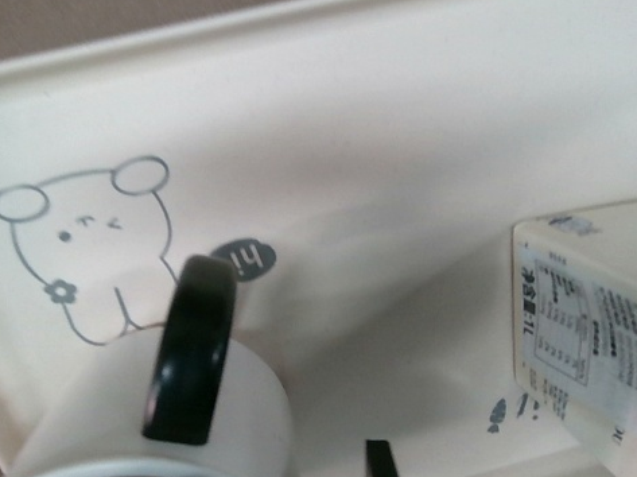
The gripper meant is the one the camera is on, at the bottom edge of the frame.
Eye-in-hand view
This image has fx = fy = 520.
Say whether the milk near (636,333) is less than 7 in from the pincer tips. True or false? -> True.
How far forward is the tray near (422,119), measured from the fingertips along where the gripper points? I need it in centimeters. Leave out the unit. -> 3.0
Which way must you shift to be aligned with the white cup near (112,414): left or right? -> left
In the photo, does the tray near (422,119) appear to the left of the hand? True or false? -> False.
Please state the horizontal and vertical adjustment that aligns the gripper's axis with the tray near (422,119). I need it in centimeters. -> right: 4.7, up: 11.4
